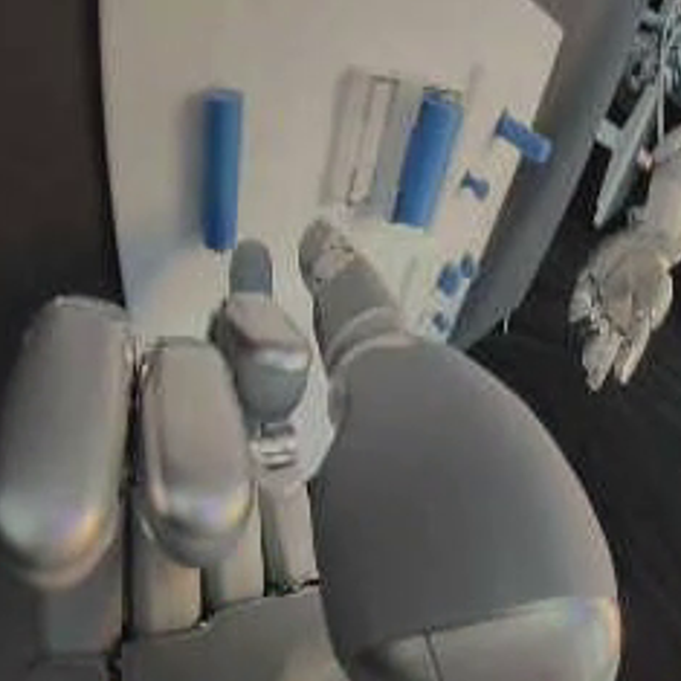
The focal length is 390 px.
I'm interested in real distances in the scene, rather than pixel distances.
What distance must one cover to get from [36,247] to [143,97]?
5.5 centimetres

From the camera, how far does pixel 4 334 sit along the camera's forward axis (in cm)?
10.9

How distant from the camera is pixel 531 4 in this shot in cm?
24.8

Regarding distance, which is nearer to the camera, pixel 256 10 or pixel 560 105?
pixel 256 10

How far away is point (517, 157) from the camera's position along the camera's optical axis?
0.370m

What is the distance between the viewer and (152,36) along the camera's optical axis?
103mm

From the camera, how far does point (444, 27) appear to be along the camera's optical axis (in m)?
0.196

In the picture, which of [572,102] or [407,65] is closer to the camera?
[407,65]

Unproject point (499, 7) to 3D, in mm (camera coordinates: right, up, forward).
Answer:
(109, 182, 221)

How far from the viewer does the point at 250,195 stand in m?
0.166

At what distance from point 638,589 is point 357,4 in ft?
4.266

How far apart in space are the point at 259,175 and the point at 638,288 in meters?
0.414

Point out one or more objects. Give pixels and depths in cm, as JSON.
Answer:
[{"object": "bar", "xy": [224, 166], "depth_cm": 13.1}, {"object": "cylinder", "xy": [424, 155], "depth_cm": 19.9}]

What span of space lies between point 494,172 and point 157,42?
31.2cm

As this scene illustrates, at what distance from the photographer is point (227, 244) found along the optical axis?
0.492 feet

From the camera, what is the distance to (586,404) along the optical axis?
4.089 feet

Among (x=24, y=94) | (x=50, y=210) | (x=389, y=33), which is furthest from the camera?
(x=389, y=33)

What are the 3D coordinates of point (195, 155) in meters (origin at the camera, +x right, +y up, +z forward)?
(-0.054, 0.057, 0.136)
